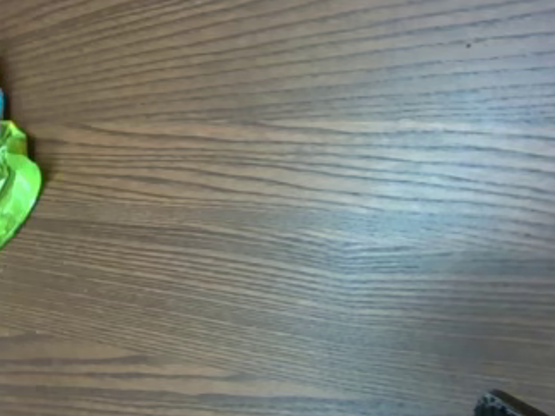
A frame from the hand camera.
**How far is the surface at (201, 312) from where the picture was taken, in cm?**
Maybe 37.3 centimeters.

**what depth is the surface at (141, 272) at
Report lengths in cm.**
Its depth is about 38.6 centimeters.

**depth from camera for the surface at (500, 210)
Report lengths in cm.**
Looks like 32.3 centimeters.

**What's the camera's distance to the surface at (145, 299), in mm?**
That's 385 millimeters.

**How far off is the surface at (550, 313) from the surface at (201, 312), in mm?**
202 millimeters

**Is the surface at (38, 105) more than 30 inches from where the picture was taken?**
No

